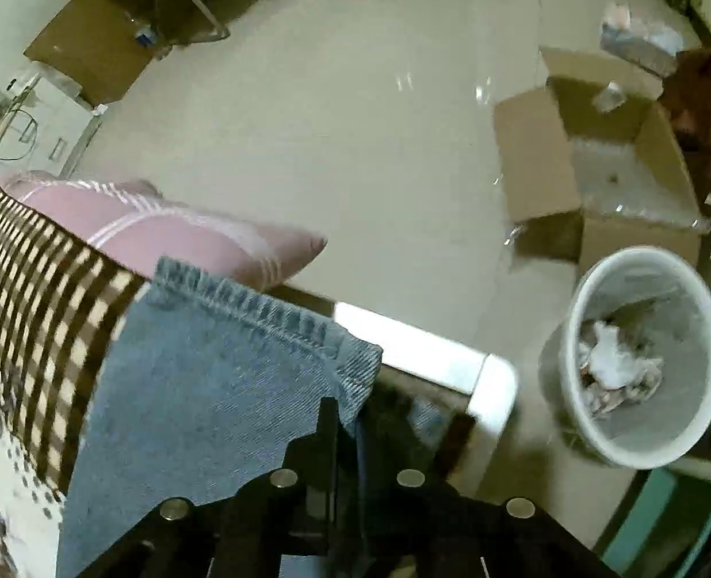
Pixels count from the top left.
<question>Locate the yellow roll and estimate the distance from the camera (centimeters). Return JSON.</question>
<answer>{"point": null, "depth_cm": null}</answer>
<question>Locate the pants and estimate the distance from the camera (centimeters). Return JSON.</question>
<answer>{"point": [209, 373], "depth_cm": 15}</answer>
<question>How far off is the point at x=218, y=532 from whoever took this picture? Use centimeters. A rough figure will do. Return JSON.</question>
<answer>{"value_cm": 6}</answer>
